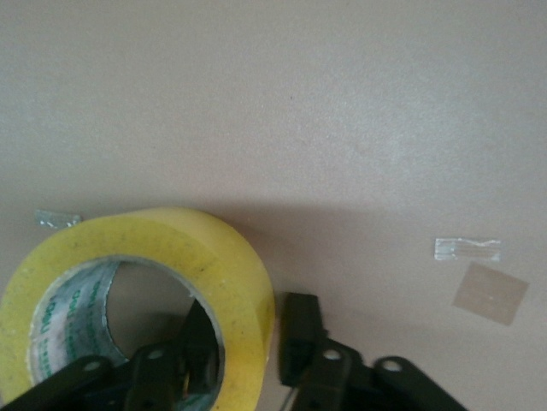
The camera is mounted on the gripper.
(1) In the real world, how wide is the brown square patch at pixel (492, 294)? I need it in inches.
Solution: 1.1 inches.
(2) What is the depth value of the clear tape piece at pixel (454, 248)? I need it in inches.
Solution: 6.2 inches.
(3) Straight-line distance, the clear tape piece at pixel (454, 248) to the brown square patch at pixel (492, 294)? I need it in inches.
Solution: 1.2 inches.
